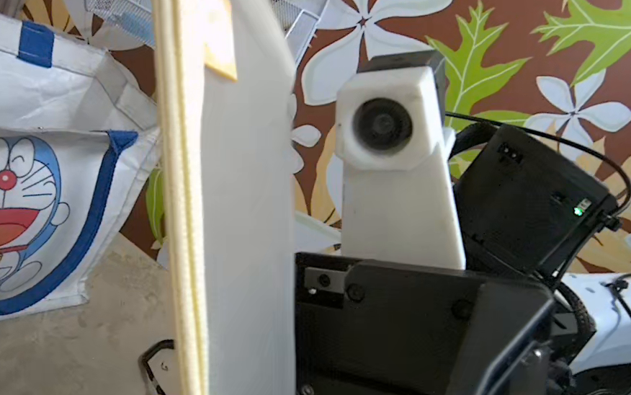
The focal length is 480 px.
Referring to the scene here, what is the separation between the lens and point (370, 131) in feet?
0.660

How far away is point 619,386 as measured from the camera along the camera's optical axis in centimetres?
42.3

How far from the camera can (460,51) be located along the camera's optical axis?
2.156 feet

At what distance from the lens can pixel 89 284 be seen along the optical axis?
0.550 m

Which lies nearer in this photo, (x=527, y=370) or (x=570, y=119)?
(x=527, y=370)

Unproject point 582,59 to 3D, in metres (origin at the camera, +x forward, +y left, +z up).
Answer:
(0.644, -0.287, 0.142)

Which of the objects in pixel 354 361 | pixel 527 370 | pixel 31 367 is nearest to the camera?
pixel 527 370

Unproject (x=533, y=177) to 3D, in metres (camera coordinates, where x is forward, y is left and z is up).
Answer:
(0.263, -0.099, 0.007)

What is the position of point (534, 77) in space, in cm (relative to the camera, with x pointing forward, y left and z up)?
(65.3, -24.2, 12.8)

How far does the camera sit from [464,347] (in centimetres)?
16.3

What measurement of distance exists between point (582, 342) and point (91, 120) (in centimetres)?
45.2

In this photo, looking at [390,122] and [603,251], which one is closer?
[390,122]

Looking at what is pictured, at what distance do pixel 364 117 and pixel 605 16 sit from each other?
542 millimetres

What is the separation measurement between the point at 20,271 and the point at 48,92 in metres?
0.182

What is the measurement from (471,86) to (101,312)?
517mm

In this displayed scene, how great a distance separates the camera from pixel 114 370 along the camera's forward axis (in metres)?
0.469

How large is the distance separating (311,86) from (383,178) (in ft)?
1.632

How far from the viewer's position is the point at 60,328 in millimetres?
463

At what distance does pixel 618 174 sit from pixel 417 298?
55.5 cm

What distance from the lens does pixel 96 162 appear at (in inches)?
16.02

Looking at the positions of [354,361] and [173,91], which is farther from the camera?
[354,361]

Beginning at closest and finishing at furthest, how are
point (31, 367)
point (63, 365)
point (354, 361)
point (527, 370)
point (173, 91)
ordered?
point (173, 91) < point (527, 370) < point (354, 361) < point (31, 367) < point (63, 365)

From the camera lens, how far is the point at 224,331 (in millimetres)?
107
